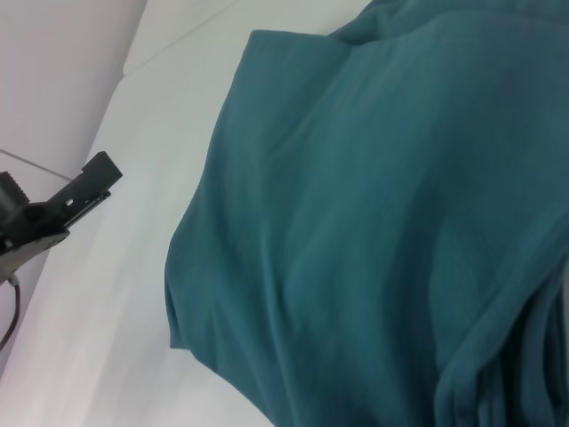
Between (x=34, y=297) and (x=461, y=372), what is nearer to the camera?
(x=461, y=372)

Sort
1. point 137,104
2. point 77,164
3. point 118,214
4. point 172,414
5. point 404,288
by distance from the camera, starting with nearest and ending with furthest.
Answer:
point 404,288 < point 172,414 < point 118,214 < point 137,104 < point 77,164

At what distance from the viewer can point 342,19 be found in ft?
1.276

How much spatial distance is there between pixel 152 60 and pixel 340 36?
17.16 inches

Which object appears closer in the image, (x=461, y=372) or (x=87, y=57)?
(x=461, y=372)

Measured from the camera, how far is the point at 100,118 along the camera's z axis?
87.7cm

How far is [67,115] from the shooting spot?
2.779 feet

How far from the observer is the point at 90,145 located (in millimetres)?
869

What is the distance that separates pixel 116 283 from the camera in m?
0.543

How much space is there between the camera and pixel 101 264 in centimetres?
59.6

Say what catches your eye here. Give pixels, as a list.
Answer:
- shirt (356, 223)

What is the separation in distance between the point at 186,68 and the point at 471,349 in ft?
1.641

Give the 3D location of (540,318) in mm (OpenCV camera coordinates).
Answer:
(91, 37, 198)

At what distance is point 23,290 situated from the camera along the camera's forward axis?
2.613 ft

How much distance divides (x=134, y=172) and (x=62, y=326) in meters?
0.193

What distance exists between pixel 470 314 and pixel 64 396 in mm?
454

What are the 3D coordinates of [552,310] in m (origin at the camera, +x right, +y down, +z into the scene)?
(0.097, 0.035, 0.200)

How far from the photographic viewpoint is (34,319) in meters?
0.718
